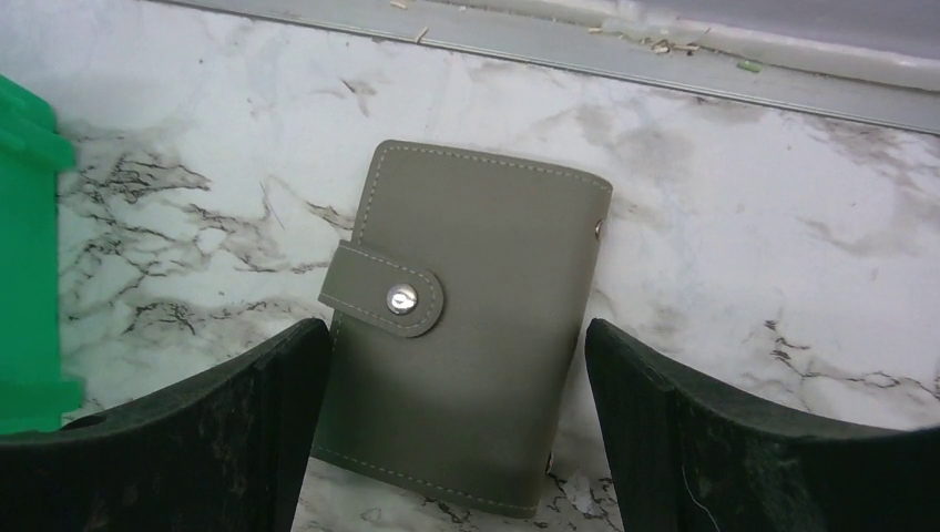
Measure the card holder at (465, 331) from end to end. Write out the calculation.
True size: about 10.4 cm
Opposite edges: (408, 488), (487, 153)
Size in pixels = sqrt((487 - 408)^2 + (488 - 153)^2) = 344 px
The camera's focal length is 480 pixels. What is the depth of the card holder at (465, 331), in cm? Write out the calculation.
Depth = focal length * true size / size in pixels = 480 * 10.4 / 344 = 14.5 cm
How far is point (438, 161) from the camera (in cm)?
15.6
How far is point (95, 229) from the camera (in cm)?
17.7
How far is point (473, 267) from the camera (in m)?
0.15
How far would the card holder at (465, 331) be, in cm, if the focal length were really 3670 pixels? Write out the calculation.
Depth = focal length * true size / size in pixels = 3670 * 10.4 / 344 = 111.0 cm
